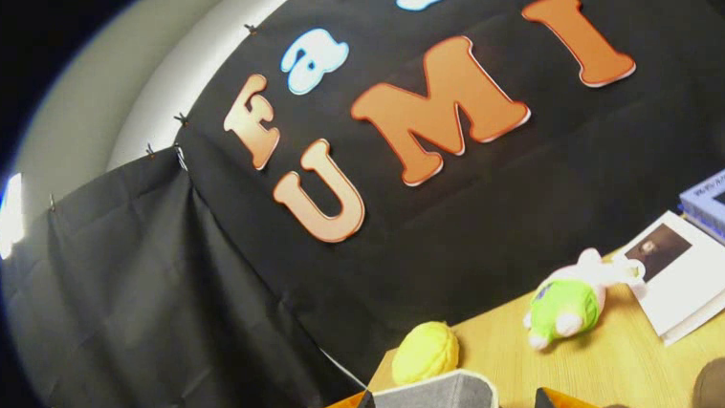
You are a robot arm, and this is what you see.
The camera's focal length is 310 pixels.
What's the depth of the small plush toy at (575, 297) in this frame?
a) 345 mm
b) 648 mm
a
What's the depth of the white book at (690, 276) in this frame?
a) 237 mm
b) 446 mm
a
What's the depth of the spot at (573, 96) in this frame?
a) 545 mm
b) 250 mm
a
